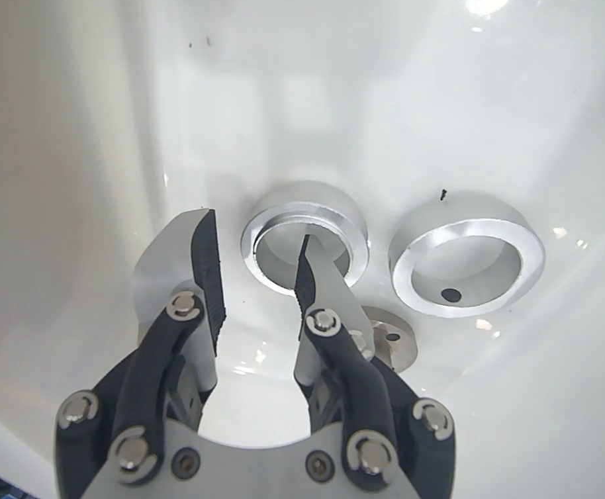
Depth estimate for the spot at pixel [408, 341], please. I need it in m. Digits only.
0.165

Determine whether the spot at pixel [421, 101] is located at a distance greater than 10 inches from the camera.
nope

